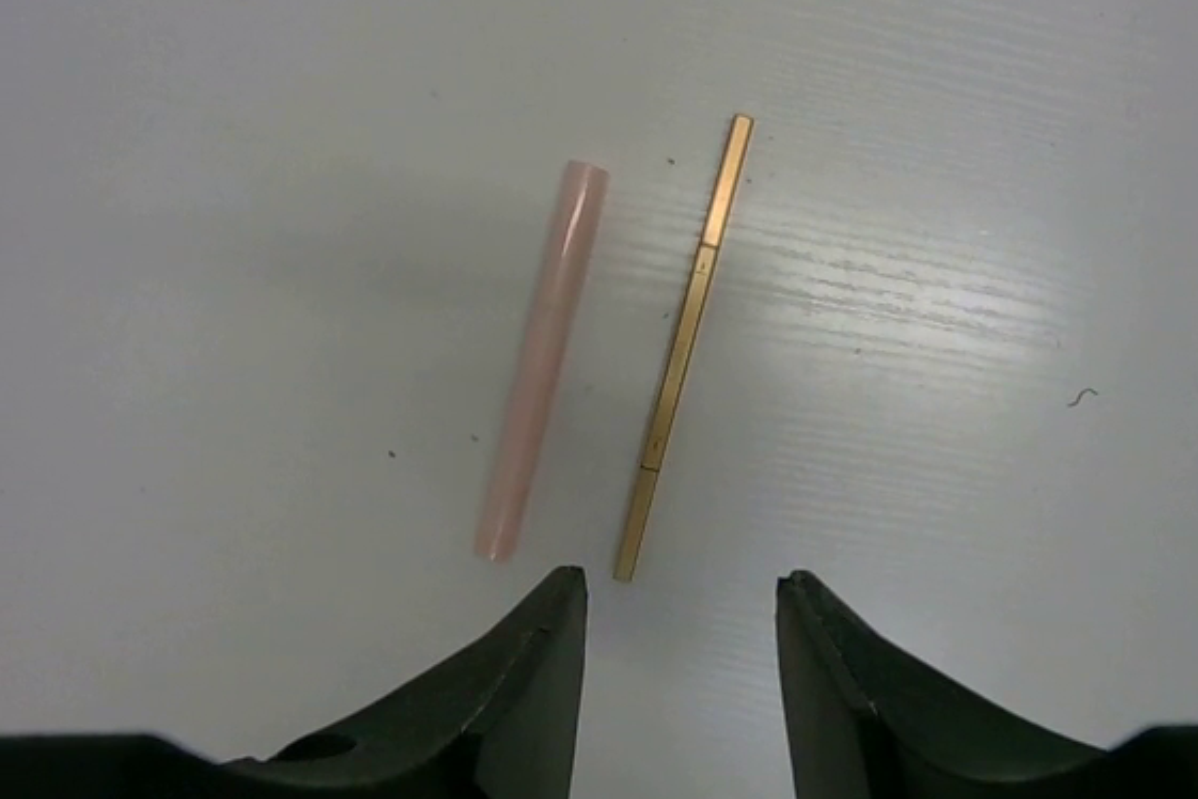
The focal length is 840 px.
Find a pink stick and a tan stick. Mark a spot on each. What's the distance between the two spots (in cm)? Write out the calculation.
Pink stick: at (543, 362), depth ≈ 27.3 cm
Tan stick: at (684, 349), depth ≈ 26.9 cm
Offset in the image plane ≈ 4.6 cm
Depth offset = 27.3 − 26.9 = 0.4 cm
Distance = √(offset in the image plane² + depth offset²) = √(4.6² + 0.4²) = 4.6 cm
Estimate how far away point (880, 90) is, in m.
0.256
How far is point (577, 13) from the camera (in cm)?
25.3
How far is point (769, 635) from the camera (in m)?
0.290
